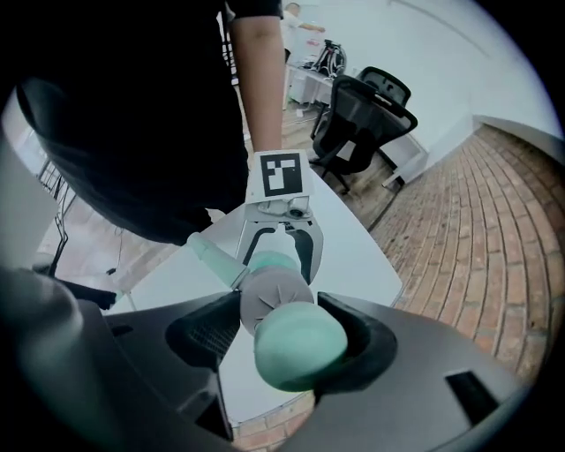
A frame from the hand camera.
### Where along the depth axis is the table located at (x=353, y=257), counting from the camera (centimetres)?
39.0 centimetres

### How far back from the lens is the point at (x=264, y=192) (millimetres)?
156 millimetres

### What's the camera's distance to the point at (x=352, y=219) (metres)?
0.428 metres

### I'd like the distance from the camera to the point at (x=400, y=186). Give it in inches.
58.0 inches

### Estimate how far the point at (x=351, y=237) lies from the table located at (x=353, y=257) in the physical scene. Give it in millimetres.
64 millimetres

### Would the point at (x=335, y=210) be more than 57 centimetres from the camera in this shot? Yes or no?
No

